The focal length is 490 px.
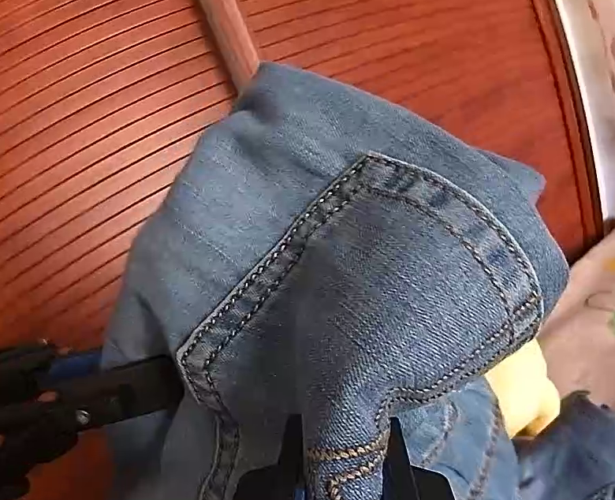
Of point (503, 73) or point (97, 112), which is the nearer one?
point (97, 112)

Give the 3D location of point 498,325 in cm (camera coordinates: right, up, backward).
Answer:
(4.9, -1.8, -11.8)

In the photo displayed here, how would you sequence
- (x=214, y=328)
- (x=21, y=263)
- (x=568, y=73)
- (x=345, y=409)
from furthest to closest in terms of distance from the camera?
(x=568, y=73) > (x=21, y=263) > (x=214, y=328) > (x=345, y=409)

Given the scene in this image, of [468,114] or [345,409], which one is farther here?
[468,114]

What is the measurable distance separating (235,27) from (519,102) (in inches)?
21.43

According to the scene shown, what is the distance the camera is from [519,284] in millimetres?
119

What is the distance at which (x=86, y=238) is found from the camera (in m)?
0.577

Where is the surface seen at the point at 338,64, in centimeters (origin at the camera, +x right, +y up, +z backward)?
(4.0, 26.4, -66.2)

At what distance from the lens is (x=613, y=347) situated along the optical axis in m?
0.671

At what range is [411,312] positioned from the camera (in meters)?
0.115

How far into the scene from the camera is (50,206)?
552 mm

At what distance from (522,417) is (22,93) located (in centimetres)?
72.2

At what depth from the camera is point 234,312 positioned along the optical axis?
143mm

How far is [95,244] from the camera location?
0.583 metres

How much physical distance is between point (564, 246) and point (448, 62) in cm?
48.2

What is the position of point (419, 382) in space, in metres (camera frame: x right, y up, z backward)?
(0.027, -0.032, -0.115)

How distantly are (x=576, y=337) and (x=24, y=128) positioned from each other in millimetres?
882

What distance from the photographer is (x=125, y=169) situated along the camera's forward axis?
592 mm

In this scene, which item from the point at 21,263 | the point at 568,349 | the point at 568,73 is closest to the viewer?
the point at 21,263

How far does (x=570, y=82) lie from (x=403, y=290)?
100.7cm

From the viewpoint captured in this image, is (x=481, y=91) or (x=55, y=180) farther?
(x=481, y=91)

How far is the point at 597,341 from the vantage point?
70.2 centimetres

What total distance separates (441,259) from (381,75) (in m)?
0.638
